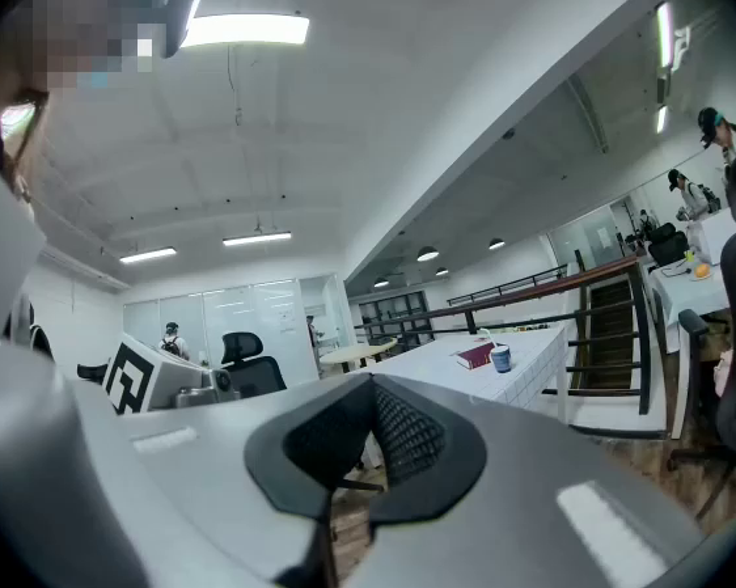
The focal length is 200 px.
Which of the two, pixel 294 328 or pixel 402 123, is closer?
pixel 402 123

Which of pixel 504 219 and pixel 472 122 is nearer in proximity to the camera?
pixel 472 122

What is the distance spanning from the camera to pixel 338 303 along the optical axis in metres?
4.746

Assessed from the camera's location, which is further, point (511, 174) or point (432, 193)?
point (511, 174)

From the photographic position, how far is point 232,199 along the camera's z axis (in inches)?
120.54

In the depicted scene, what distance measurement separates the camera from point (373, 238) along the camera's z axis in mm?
2992

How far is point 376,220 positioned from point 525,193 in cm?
425.2

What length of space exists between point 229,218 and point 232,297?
170.5 cm

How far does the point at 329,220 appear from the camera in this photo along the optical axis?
14.555 ft

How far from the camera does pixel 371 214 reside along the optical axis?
2938 millimetres

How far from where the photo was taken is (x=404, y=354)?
1475mm

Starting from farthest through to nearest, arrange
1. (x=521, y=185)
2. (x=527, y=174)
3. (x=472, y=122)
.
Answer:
(x=521, y=185) → (x=527, y=174) → (x=472, y=122)

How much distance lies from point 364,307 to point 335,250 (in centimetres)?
214.0

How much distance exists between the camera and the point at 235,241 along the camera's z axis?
2.941 m

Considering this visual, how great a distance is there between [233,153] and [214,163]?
373mm

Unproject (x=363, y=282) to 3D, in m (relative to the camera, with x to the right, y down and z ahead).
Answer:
(-0.141, -0.360, 6.017)

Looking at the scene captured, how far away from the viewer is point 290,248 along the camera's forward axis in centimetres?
442.8

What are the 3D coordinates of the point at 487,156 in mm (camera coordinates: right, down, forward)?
(2192, -2476, 2763)

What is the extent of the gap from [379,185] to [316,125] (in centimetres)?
124.1

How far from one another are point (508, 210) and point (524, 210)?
46.5cm

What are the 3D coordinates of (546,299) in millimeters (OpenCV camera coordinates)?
(4539, 214, 3998)

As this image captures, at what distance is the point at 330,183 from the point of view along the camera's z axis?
3.396m

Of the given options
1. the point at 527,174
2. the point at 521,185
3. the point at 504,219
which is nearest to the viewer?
the point at 527,174
